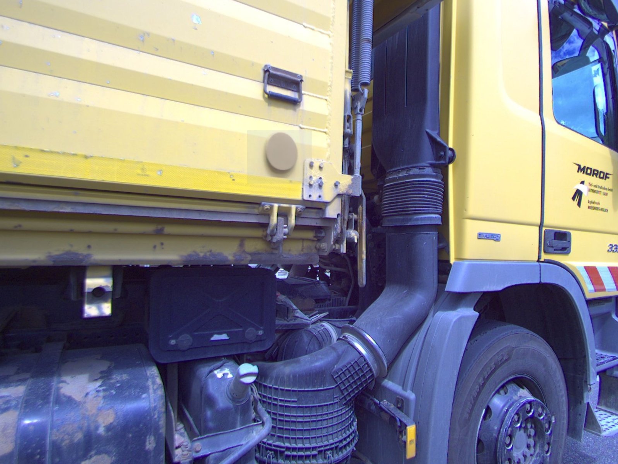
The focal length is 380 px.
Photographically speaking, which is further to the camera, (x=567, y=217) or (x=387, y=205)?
(x=567, y=217)

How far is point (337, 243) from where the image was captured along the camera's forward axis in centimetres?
266

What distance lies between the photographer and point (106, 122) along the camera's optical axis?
4.04ft

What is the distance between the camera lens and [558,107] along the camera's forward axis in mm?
1807

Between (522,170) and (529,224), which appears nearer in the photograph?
(522,170)

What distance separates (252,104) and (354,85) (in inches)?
13.1

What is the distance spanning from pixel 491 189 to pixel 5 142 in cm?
169

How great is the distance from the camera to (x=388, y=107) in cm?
178

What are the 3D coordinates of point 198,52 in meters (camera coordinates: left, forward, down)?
(0.31, 1.06, -0.48)

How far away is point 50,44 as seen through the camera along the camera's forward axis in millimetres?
1120

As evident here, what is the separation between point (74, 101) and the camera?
1165 millimetres

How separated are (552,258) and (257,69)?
1.73 metres

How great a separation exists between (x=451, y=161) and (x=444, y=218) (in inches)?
9.6

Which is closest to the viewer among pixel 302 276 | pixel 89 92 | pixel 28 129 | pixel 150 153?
pixel 28 129

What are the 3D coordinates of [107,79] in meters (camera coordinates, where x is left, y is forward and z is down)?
(0.64, 1.23, -0.46)

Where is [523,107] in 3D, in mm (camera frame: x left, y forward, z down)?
(-959, 1677, -534)

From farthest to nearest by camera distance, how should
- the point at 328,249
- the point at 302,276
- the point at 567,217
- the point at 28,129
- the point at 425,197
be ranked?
the point at 302,276, the point at 328,249, the point at 567,217, the point at 425,197, the point at 28,129

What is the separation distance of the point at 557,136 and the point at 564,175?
201 millimetres

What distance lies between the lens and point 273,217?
120 centimetres

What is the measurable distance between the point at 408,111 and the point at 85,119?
4.14 feet

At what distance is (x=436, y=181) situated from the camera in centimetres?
157

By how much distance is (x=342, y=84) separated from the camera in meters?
1.28
